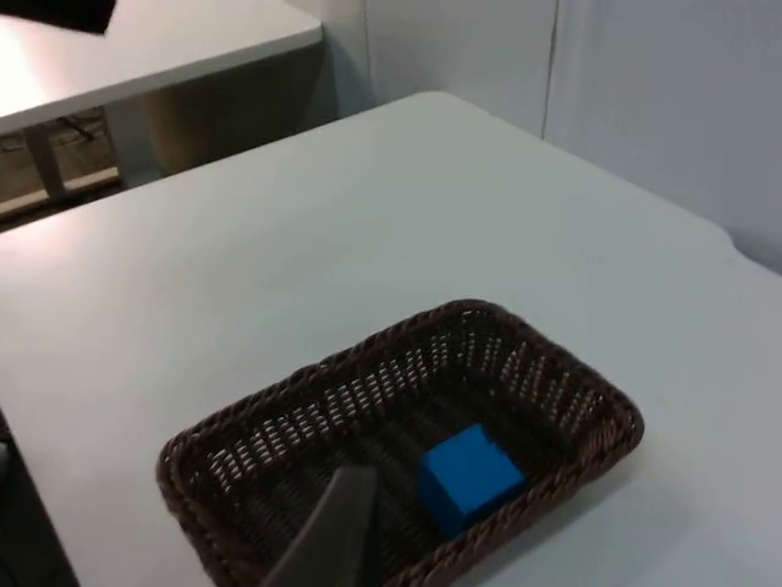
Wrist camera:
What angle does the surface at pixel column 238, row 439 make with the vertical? 16 degrees
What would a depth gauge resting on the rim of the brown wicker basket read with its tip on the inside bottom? 0.06 metres
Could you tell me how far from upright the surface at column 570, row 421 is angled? 19 degrees
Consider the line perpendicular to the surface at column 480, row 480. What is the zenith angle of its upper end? 4 degrees
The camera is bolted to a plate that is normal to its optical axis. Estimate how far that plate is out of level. 51 degrees
